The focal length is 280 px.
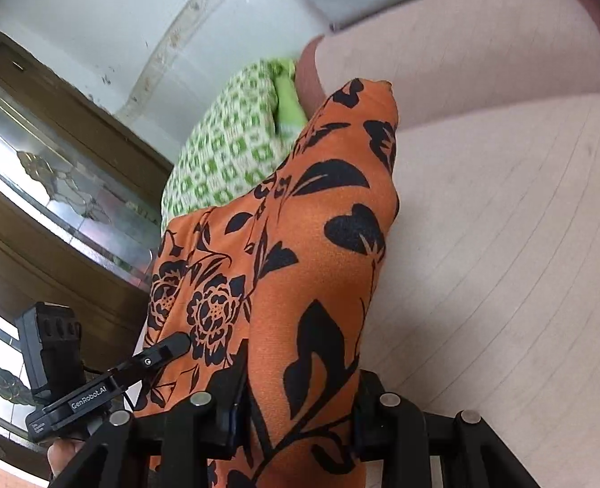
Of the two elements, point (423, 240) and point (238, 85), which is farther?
point (238, 85)

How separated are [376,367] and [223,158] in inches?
20.69

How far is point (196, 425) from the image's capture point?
0.195 feet

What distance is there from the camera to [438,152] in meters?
0.412

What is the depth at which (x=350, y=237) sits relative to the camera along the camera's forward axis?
0.080m

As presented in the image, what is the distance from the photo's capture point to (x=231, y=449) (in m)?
0.059

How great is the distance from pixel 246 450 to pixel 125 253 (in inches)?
47.41

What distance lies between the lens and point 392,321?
29.0cm

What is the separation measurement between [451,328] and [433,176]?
24.8cm

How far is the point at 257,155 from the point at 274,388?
21.34 inches

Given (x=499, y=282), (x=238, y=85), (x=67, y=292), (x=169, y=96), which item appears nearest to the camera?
(x=499, y=282)

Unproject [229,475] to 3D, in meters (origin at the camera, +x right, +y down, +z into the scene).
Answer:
(-0.025, 0.081, 0.069)

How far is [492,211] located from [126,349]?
1.302m

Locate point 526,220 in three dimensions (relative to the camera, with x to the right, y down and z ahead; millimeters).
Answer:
(272, -36, 248)

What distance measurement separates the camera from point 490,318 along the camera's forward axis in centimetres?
22.1

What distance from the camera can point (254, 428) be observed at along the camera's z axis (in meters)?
0.067

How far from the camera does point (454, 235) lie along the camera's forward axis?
0.305 m

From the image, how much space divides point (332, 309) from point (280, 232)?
0.029 metres

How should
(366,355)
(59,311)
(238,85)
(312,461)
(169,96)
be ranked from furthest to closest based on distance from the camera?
(169,96), (238,85), (366,355), (59,311), (312,461)

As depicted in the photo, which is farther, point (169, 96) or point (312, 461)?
point (169, 96)

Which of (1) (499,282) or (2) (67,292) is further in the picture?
(2) (67,292)

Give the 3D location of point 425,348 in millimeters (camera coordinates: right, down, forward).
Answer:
(130, 104, 248)

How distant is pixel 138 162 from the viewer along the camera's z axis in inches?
42.93
